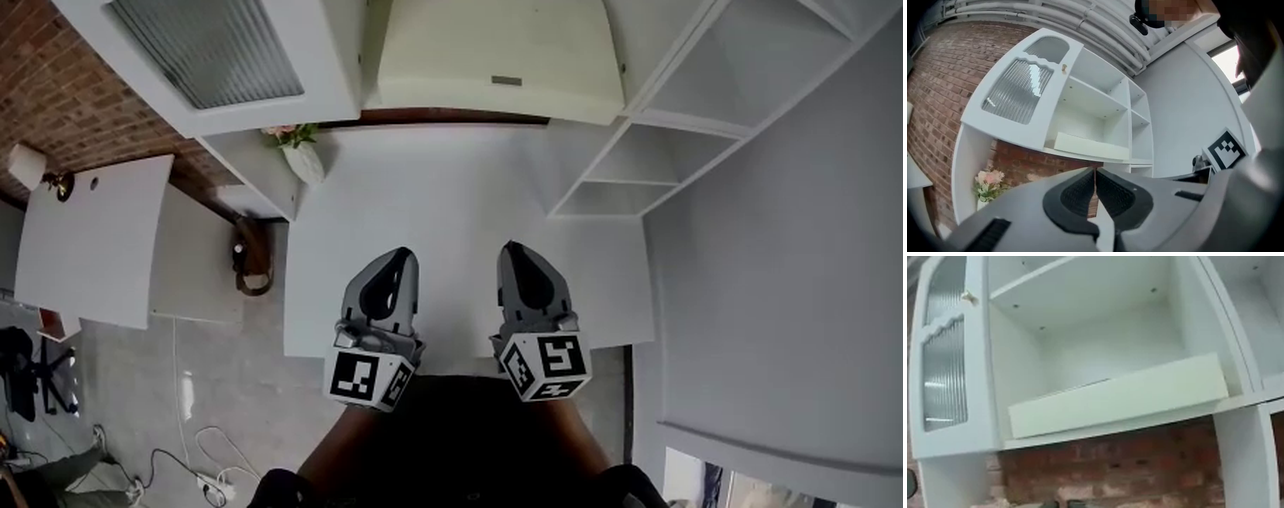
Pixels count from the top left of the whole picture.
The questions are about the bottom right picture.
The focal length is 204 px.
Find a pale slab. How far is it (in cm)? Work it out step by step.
Location: (1118, 398)
Edges: (1112, 378), (1121, 419)
Size in pixels = sqrt((1121 - 1112)^2 + (419 - 378)^2) = 42 px
Physical size: about 5.7 cm
Depth = focal length * physical size / size in pixels = 204 * 5.7 / 42 = 27.7 cm
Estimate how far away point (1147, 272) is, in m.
0.401
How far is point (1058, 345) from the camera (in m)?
0.603
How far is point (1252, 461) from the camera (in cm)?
24.8
